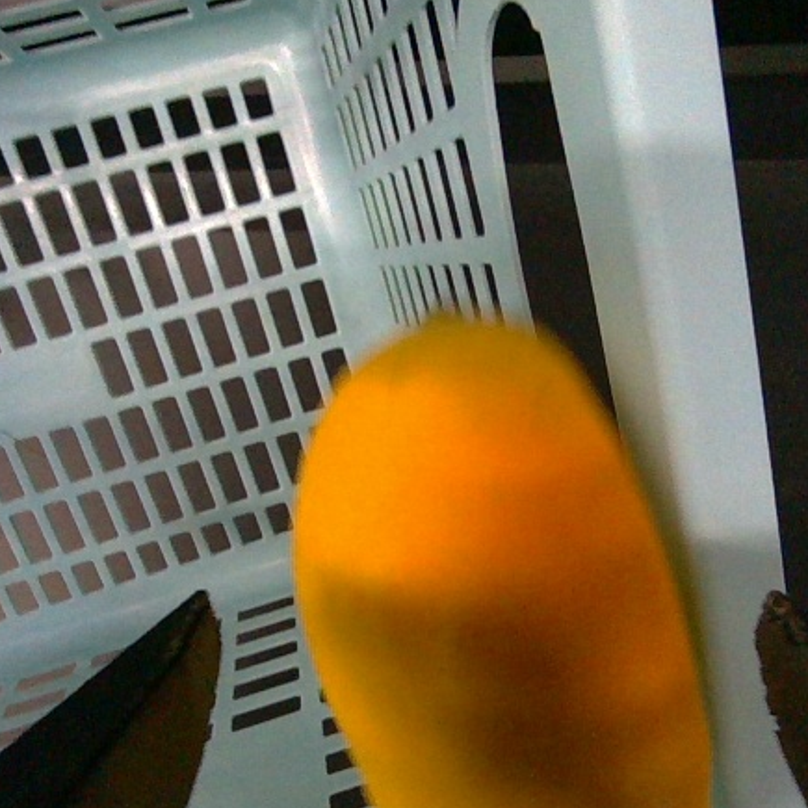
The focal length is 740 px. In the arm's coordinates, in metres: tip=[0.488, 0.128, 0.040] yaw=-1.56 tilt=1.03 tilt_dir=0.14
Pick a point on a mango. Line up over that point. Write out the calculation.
Mango: at (495, 621)
Going straight down, the gripper lands at: (479, 629)
Error right in the picture ≈ 0.003 m
Error up in the picture ≈ 0.001 m
Picture right, in the arm's axes = (cos(yaw), sin(yaw)) = (cos(-1.56), sin(-1.56)) = (0.011, -1.000)
Picture up, in the arm's axes = (-sin(yaw), cos(yaw)) = (1.000, 0.011)
Move = error right * picture right + error up * picture up = 0.003 * (0.011, -1.000) + 0.001 * (1.000, 0.011) = (0.001, -0.003) m
Target = tip + move = (0.488, 0.128) + (0.001, -0.003) = (0.489, 0.125) m
Length of the move = sqrt(0.001^2 + (-0.003)^2) = 0.003 m
Lined up before the move (within 0.02 m)? 0.003 < 0.02, so yes
